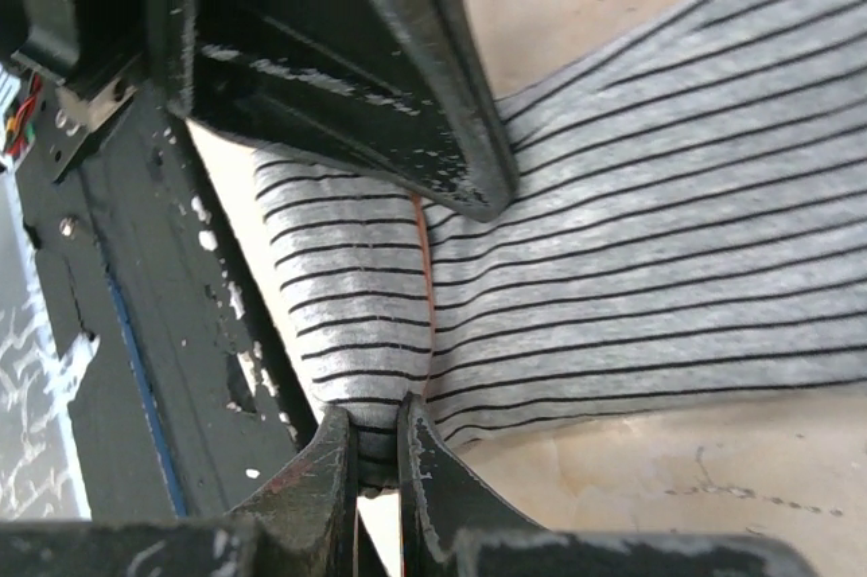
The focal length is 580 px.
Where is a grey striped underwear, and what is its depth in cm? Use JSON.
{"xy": [723, 254], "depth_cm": 12.7}
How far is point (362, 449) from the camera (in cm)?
10.5
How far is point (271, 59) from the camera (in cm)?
12.1
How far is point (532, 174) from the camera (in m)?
0.15
